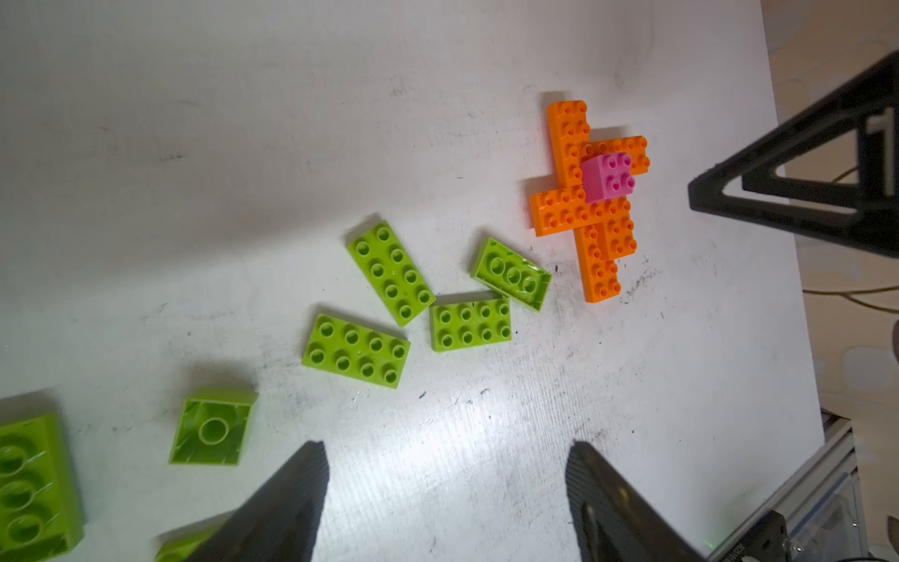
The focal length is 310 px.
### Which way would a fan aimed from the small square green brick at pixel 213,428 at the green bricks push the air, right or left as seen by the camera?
Right

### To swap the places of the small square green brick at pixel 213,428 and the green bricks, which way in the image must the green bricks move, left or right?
Left

